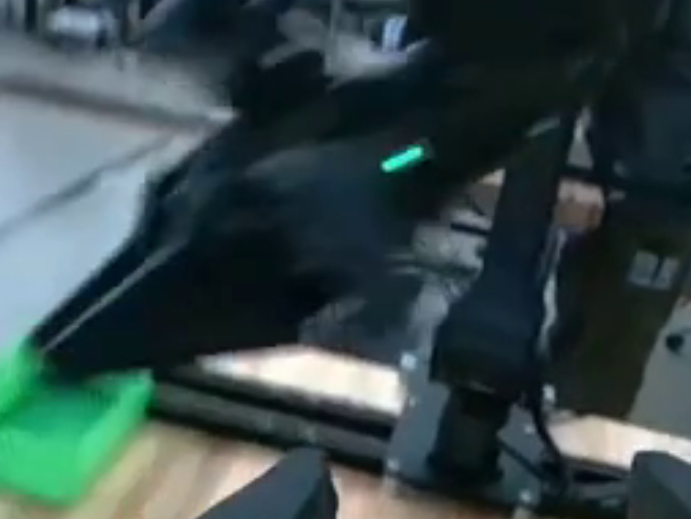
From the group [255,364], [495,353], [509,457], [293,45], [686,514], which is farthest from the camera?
[255,364]

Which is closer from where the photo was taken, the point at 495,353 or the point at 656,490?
the point at 656,490

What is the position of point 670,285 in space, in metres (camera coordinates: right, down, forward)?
(0.683, 0.055, 1.812)

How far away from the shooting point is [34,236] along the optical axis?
3344 millimetres

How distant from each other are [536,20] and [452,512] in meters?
0.469

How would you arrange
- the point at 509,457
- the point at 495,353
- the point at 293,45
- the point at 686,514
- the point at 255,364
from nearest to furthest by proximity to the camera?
the point at 686,514 < the point at 293,45 < the point at 495,353 < the point at 509,457 < the point at 255,364

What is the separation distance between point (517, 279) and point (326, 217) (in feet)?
1.302

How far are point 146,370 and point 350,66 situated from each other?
0.123m

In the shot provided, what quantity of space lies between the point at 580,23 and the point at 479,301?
1.149ft

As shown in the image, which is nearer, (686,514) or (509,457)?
(686,514)

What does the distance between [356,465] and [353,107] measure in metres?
0.467

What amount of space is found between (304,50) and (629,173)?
163.5 cm

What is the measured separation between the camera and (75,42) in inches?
239.65

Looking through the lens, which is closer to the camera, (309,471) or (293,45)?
(309,471)

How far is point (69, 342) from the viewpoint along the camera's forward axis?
27.5 centimetres

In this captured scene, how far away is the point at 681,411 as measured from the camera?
271.6cm

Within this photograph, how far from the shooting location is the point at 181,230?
0.907 feet

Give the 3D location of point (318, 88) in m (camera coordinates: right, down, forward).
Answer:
(-0.008, -0.057, 0.307)

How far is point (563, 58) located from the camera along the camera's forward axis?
324 mm

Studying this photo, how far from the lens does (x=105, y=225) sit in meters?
3.600

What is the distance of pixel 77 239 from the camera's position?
3387mm

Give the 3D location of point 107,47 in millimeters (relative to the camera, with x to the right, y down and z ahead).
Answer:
(-1569, -1395, 6192)

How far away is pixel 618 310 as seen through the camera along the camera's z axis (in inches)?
72.37
